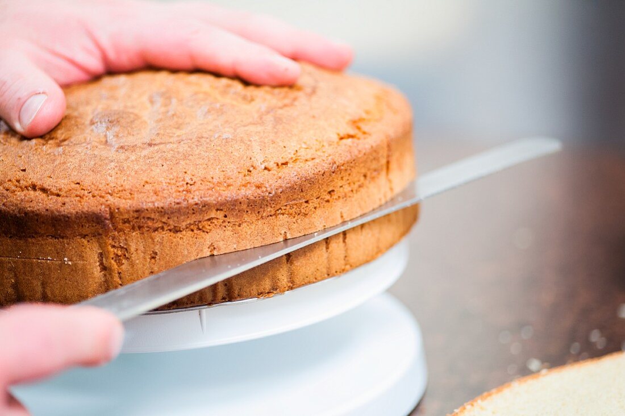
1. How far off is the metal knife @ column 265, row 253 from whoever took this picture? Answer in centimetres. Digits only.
50.4
